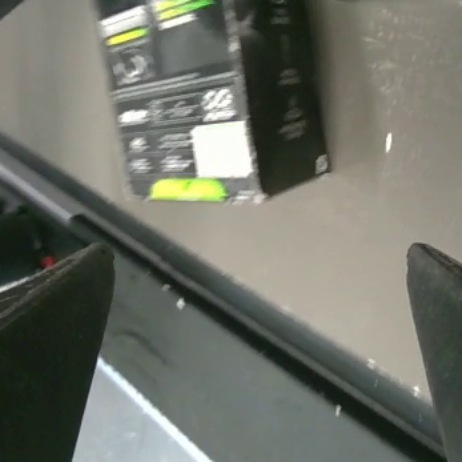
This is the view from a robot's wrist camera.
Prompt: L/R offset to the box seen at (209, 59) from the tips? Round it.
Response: left: 2 cm

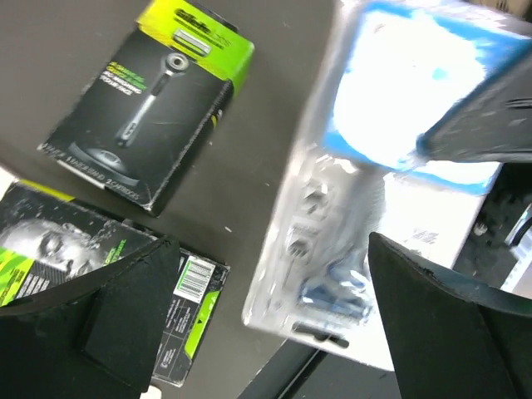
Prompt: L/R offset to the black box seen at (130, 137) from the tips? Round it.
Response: left: 12 cm

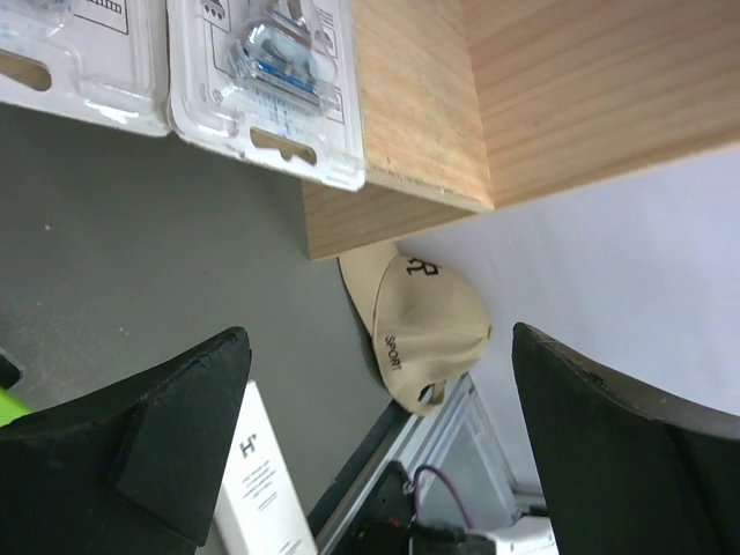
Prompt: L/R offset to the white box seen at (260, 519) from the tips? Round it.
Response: left: 9 cm

